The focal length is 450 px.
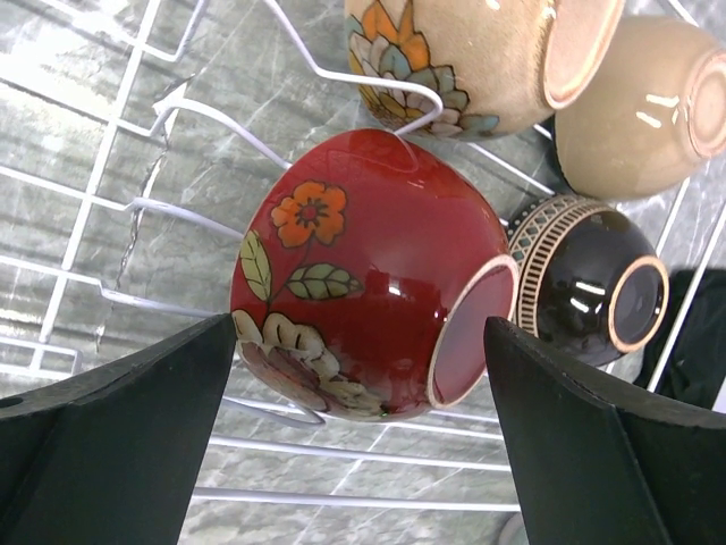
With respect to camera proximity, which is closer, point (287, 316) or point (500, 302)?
point (287, 316)

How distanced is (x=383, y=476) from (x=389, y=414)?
6.67 inches

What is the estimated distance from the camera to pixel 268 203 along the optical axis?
143mm

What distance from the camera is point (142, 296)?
0.206m

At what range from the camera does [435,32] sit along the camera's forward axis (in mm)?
139

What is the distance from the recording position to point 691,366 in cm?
38.2

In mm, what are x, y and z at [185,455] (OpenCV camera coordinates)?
(-48, 48, 115)

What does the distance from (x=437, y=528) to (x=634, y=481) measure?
12.29 inches

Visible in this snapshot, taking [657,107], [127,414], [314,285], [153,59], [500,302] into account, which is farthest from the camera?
[657,107]

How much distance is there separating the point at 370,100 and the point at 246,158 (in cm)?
7.2

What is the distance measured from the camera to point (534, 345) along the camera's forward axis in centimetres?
11.2

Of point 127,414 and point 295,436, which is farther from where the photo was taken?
point 295,436

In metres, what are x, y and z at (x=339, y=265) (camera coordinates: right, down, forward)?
(-0.009, -0.001, 0.131)

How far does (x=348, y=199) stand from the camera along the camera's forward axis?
0.137 m

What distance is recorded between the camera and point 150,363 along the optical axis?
9.9 centimetres

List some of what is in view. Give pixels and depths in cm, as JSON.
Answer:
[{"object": "tan flowered bowl", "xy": [454, 57], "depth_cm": 14.2}, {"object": "dark red flowered bowl", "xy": [363, 273], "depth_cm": 13.0}, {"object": "plain tan bowl", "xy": [635, 108], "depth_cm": 23.1}, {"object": "black-brown bowl", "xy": [590, 284], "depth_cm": 22.8}]

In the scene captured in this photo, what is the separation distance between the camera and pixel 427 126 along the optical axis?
174 mm

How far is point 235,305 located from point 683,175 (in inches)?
10.01
